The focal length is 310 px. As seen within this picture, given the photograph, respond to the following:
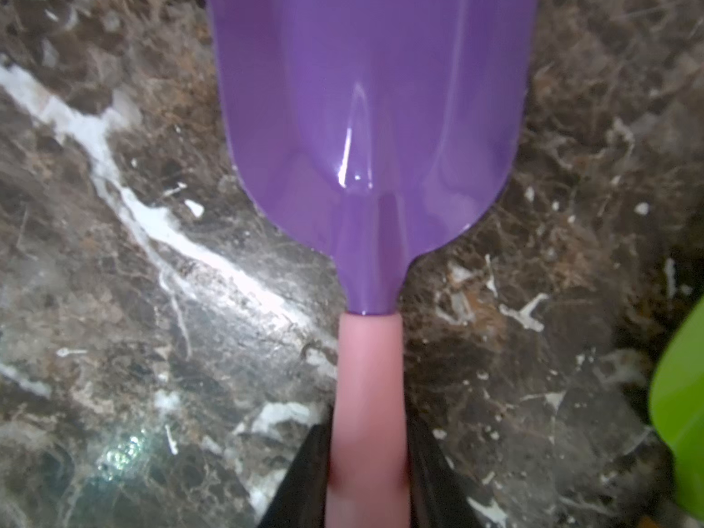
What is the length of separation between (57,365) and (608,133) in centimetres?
18.1

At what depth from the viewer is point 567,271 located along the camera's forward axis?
85 millimetres

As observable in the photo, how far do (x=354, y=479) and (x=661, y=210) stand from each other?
0.11 metres

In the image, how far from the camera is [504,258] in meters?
0.09

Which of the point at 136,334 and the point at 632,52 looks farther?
the point at 136,334

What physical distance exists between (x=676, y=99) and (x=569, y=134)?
0.03 meters

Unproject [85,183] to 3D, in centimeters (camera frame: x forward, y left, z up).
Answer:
(9.7, 8.0, 2.3)

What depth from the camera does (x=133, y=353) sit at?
10.3 centimetres

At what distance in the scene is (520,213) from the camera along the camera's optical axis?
0.277ft

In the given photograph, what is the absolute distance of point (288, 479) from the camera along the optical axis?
0.07m

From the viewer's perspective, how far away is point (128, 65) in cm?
9.1

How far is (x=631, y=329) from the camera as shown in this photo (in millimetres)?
85

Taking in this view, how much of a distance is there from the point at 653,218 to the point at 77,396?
186 millimetres

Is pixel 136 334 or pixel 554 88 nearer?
pixel 554 88

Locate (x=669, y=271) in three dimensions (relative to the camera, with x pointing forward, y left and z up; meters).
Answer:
(0.082, -0.091, -0.002)

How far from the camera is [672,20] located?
74 mm

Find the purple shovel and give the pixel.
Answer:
(369, 111)
